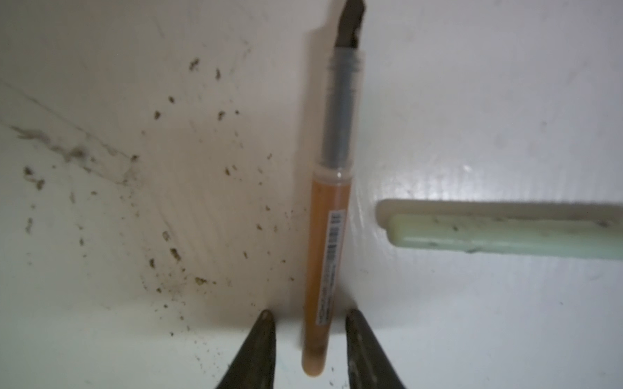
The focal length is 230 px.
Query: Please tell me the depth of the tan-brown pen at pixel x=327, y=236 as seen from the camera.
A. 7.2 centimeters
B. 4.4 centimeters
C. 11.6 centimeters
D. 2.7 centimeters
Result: A
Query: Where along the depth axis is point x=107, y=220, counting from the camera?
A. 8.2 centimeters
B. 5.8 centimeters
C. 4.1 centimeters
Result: A
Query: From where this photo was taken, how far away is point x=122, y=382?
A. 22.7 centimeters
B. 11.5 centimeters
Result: B
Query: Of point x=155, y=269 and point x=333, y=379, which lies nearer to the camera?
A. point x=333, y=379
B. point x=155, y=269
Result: B
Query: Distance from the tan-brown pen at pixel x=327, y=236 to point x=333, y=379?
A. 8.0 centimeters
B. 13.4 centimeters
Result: A
